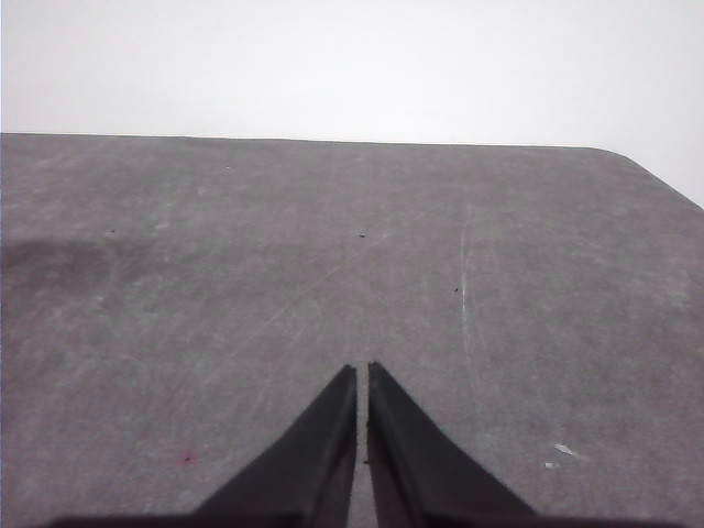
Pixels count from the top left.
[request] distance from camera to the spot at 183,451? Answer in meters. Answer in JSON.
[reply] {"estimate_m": 0.252}
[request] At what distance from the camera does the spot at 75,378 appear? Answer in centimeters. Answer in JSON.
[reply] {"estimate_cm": 29.3}
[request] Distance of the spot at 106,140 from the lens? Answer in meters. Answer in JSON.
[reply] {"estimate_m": 0.679}
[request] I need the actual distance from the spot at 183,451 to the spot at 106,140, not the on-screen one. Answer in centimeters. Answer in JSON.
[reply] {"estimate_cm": 56.2}
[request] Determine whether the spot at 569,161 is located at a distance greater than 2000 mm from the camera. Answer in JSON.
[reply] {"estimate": false}
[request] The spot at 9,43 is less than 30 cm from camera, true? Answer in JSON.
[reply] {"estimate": false}
